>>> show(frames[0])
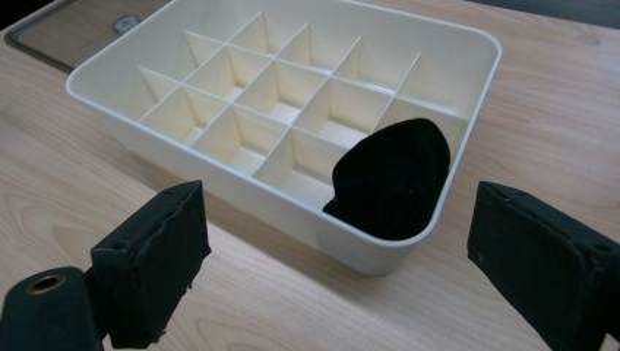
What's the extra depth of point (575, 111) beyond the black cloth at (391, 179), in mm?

About 102 millimeters

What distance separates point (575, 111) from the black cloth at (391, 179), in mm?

About 230 millimeters

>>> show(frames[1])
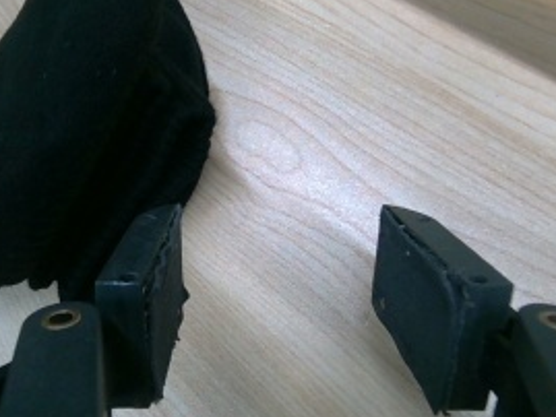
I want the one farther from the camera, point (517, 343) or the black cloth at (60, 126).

The black cloth at (60, 126)

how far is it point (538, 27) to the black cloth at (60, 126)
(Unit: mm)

About 141 millimeters

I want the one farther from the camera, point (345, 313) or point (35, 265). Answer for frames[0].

Point (35, 265)

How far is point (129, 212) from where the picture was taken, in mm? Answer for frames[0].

About 266 millimeters

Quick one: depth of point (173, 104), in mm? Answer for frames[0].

About 278 millimeters

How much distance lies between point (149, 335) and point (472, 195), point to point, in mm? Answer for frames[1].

About 100 millimeters

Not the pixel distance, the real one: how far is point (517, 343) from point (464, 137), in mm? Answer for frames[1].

About 82 millimeters

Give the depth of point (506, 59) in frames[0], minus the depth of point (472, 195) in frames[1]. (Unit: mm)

208 millimeters

